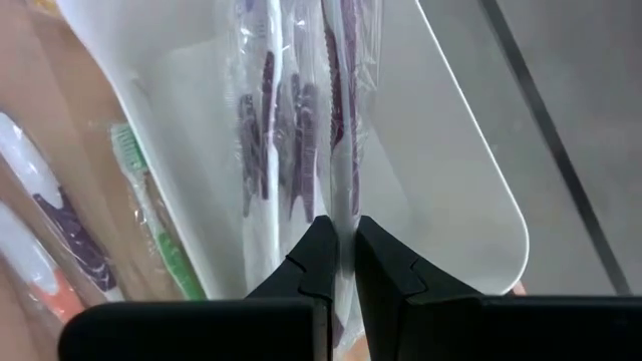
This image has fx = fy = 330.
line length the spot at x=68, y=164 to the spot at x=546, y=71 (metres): 1.674
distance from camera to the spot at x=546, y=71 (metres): 1.363
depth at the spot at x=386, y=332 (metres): 0.069
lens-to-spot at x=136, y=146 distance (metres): 0.177
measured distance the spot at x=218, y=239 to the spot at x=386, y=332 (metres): 0.137
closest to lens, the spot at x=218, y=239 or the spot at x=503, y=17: spot at x=218, y=239
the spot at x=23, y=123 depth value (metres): 0.175
